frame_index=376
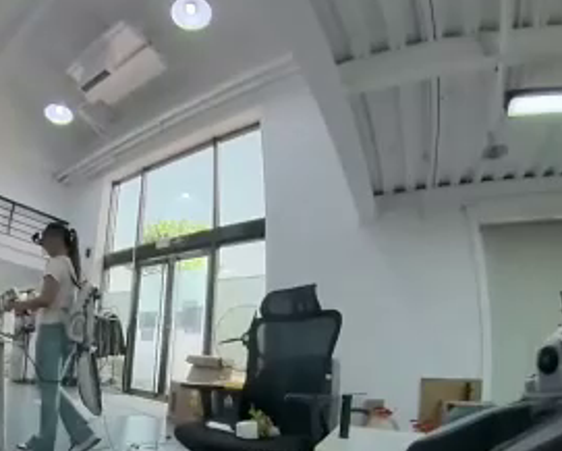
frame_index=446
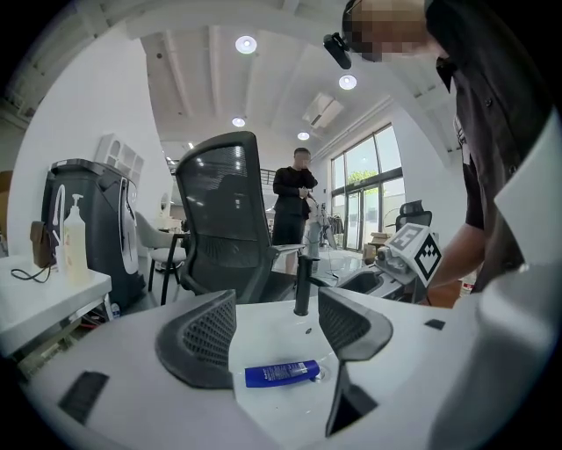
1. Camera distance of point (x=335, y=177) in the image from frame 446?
~19 ft
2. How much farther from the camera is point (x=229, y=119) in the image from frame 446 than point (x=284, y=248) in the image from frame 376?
2 ft
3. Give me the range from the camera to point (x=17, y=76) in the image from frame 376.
~14 ft
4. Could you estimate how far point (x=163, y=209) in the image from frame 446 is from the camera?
~10 ft
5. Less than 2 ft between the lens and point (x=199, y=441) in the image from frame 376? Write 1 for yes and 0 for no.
0
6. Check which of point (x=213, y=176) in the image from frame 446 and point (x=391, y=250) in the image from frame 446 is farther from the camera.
Point (x=213, y=176) in the image from frame 446
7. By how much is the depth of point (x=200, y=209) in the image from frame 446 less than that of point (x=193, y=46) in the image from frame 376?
14 ft
